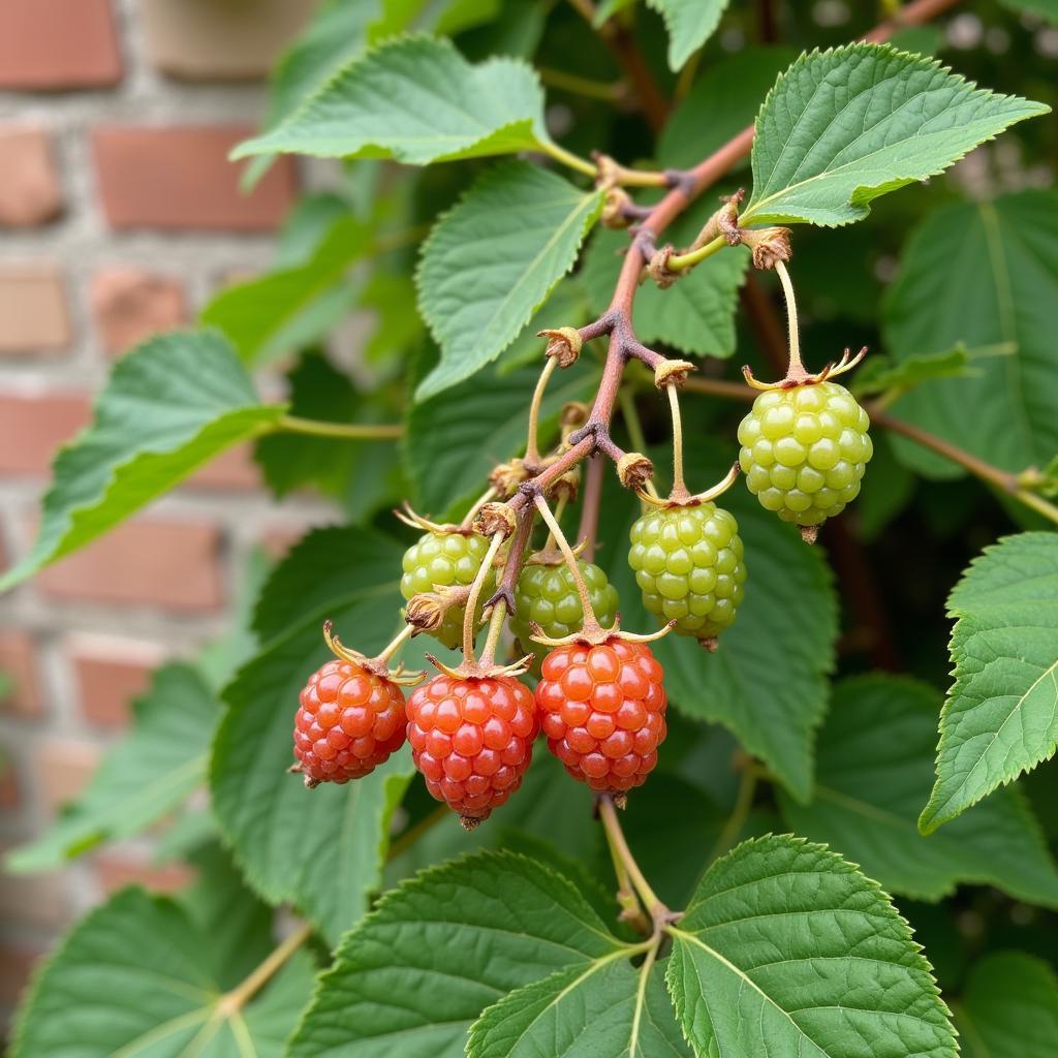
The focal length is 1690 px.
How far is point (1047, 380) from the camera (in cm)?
35.2
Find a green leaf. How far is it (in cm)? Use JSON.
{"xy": [260, 729], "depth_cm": 32.8}
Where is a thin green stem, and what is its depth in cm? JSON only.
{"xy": [568, 561], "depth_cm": 24.3}
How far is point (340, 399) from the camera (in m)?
0.454
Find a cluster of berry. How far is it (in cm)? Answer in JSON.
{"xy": [576, 620], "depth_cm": 25.4}
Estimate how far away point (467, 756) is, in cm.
23.7
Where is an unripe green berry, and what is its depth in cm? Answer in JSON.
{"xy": [805, 450], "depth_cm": 23.9}
